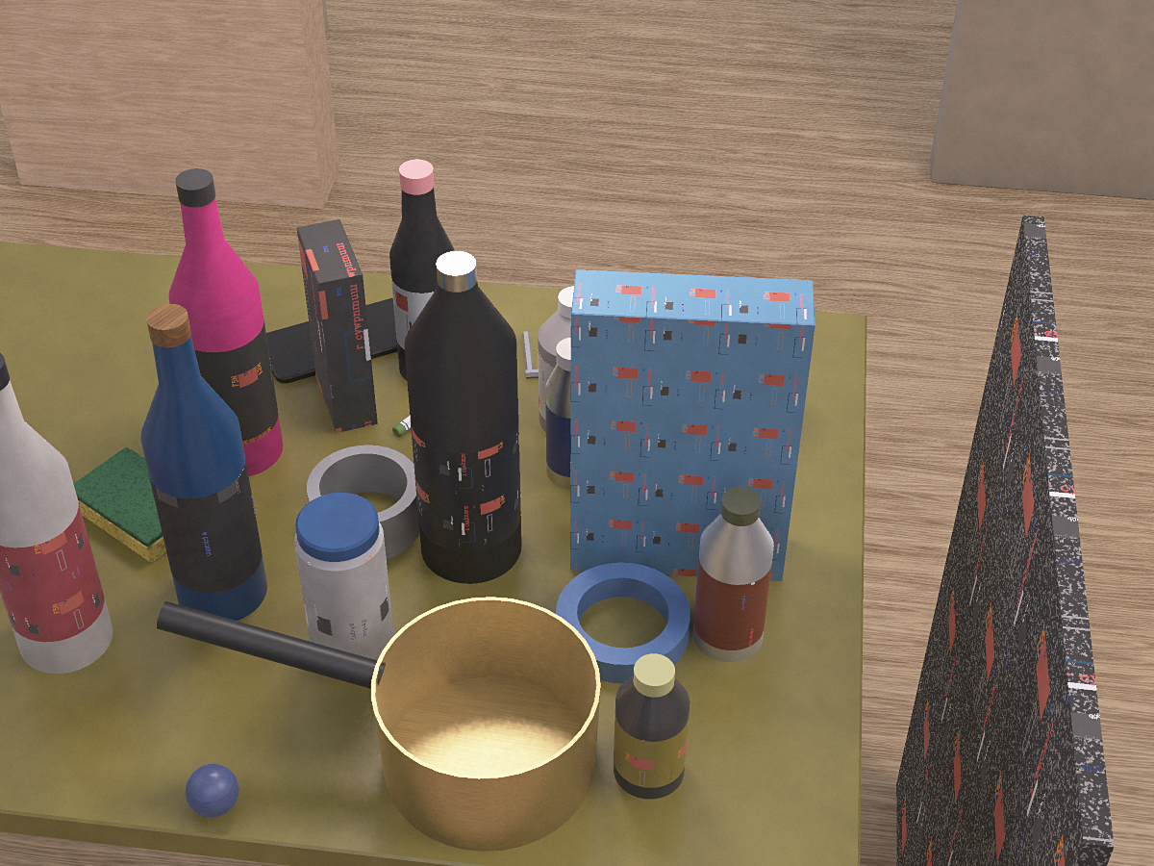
Tell me the distance from the viewpoint to the hex key at <528, 356>. Roughly is fine. Write numbers in words.
Answer: One hundred sixty-nine centimetres
Which one is closer to the lens, the box at <338, 324> or the spot at pixel <969, 126>, in this image?
Answer: The box at <338, 324>
How far is the bottle at <464, 428> from me, looking through this camera? Roughly is fine. Write numbers in words.
Answer: One hundred thirty-six centimetres
Work out how far the hex key at <528, 356> is from the spot at pixel <786, 347>. Roughly is fine. Write numbers in words.
Answer: Forty-three centimetres
camera to the spot at pixel <786, 347> distance pls
Roughly is fine. Write numbers in words.
Answer: One hundred thirty-one centimetres
